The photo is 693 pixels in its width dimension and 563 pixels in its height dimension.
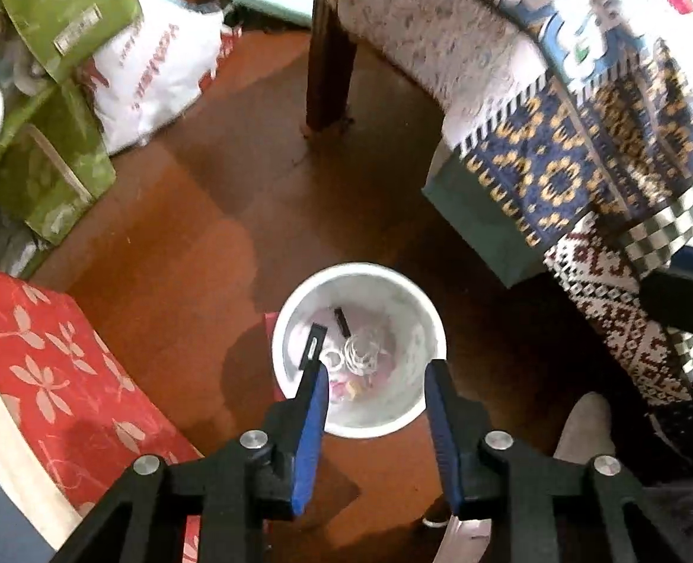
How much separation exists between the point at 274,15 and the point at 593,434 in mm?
1081

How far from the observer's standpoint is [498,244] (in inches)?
21.38

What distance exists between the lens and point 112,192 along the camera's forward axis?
57.1 centimetres

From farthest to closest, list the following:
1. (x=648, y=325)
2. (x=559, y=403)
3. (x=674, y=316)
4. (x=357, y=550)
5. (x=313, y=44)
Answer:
(x=559, y=403) → (x=357, y=550) → (x=313, y=44) → (x=648, y=325) → (x=674, y=316)

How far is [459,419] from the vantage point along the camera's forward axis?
0.085 metres

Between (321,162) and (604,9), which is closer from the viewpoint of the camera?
(604,9)

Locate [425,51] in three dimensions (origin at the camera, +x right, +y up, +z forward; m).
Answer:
(0.068, 0.211, 0.279)

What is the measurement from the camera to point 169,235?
0.568 m

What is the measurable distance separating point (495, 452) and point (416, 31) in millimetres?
336

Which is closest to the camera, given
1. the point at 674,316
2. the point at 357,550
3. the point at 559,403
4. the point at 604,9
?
the point at 674,316

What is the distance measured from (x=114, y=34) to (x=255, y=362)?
0.497m

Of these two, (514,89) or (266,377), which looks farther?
(266,377)

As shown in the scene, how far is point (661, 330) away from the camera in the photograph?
0.248m

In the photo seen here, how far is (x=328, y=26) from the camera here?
0.378m

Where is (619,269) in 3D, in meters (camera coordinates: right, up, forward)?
(0.246, 0.010, 0.262)

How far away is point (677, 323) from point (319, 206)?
566 mm

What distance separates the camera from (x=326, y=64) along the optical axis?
461 mm

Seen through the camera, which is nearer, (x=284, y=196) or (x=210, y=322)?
(x=210, y=322)

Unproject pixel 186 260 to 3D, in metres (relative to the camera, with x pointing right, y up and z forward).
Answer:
(-0.266, 0.034, 0.562)

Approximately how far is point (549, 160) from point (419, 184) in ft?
1.304

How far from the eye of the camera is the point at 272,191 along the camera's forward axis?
0.603 meters

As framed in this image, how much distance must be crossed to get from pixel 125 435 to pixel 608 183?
571mm

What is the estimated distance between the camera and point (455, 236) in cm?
61.8
